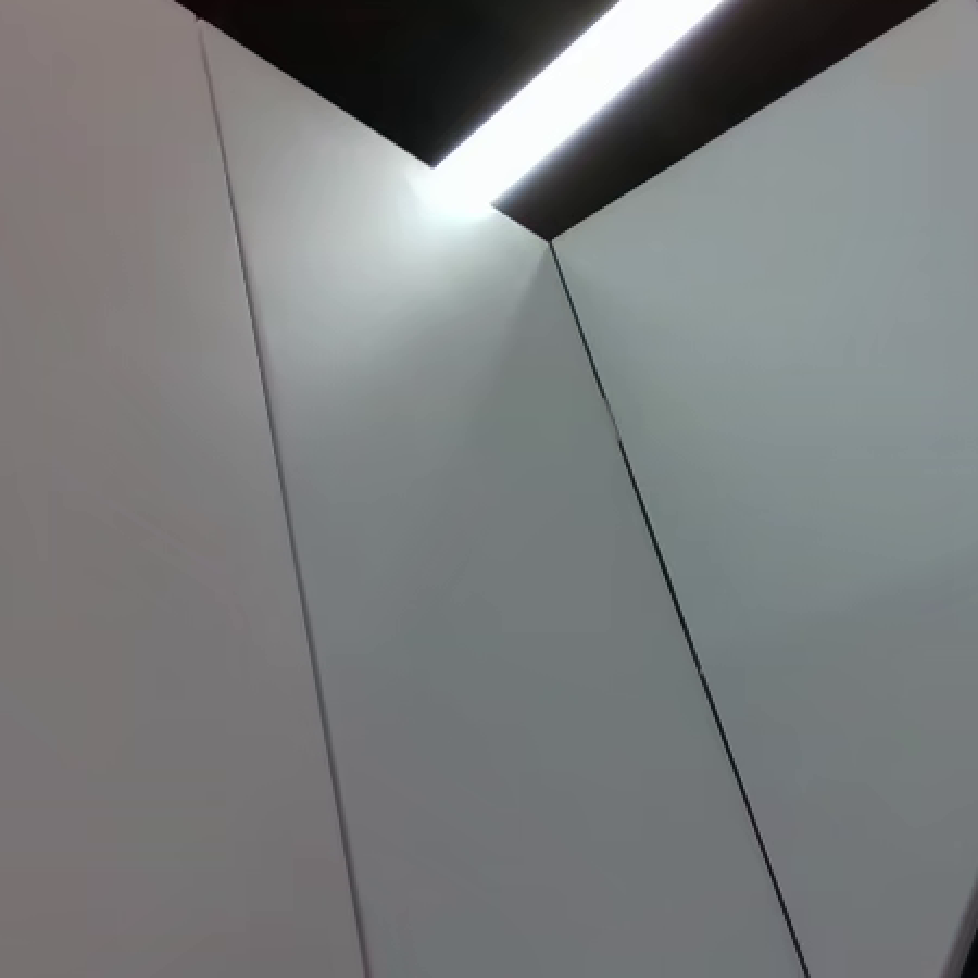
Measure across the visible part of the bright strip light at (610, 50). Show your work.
True size ≈ 13.3 cm
Edges: (591, 28), (635, 78)
Size in the image = √((635 − 591)² + (78 − 28)²) = 67 px
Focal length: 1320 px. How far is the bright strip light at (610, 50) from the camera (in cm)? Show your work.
Distance from the camera = focal length × true size ÷ size in the image = 1320 × 13.3 ÷ 67 = 262.0 cm
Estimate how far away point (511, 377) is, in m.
1.019
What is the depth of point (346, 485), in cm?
75.3
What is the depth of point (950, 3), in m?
1.077
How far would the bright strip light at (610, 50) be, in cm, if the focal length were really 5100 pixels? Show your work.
Distance from the camera = focal length × true size ÷ size in the image = 5100 × 13.3 ÷ 67 = 1012.4 cm
